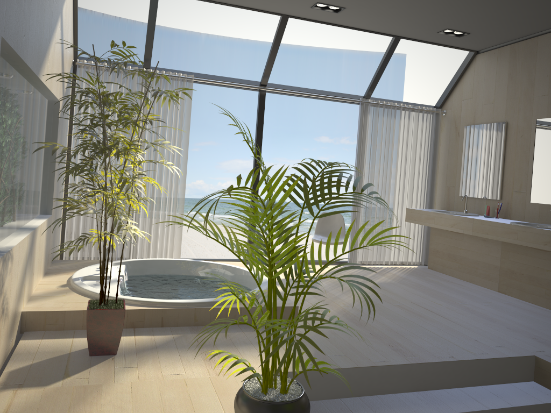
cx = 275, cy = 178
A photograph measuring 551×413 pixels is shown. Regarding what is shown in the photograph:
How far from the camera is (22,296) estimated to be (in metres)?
2.91

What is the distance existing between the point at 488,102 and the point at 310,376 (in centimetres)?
423

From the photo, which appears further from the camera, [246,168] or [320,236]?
[246,168]

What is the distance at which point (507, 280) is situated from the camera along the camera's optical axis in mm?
4964

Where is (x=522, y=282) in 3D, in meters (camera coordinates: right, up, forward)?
(2.48, -1.05, 4.79)

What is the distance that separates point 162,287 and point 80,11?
12.3 metres

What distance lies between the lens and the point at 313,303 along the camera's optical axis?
4.08 meters

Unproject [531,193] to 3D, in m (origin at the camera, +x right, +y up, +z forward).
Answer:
(2.65, -0.16, 4.92)

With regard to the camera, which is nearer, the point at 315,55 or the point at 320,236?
the point at 320,236

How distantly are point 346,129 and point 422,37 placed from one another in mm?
10948

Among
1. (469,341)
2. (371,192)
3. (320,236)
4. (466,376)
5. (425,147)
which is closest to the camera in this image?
(371,192)

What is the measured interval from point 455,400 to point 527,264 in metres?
2.47

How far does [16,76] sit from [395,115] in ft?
15.0

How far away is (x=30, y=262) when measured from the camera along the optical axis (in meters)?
3.13

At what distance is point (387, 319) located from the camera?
148 inches

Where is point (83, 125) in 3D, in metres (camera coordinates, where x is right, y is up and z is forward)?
(-1.05, 0.29, 2.60)

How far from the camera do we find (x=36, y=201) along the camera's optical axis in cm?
348

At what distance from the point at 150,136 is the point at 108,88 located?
656 mm

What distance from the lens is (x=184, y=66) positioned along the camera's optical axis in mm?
15456

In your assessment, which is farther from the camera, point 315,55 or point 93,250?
point 315,55

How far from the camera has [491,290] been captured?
516 cm

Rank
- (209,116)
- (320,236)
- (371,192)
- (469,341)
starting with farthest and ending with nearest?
(209,116) > (320,236) > (469,341) > (371,192)

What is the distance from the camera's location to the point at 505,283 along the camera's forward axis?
16.4 ft
